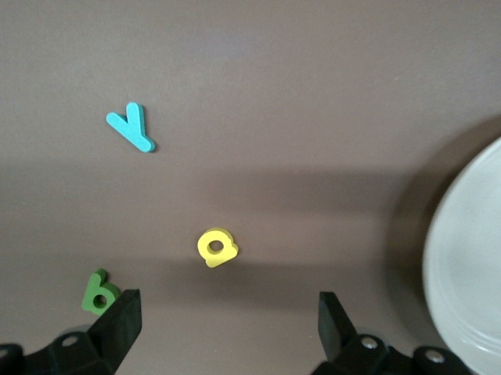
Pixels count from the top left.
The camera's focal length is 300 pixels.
(1) Going 20 mm along the direction the fingers point: short of the plate at (462, 262) still?
Solution: Yep.
